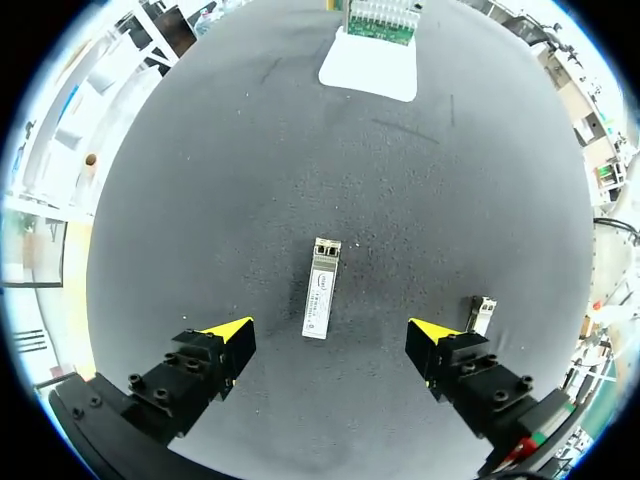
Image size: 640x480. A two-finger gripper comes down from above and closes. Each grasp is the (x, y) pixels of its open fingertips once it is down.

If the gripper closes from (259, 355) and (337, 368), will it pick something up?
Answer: No

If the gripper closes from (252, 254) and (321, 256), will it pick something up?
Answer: No

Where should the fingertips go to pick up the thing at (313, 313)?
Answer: [[290, 284], [352, 294]]

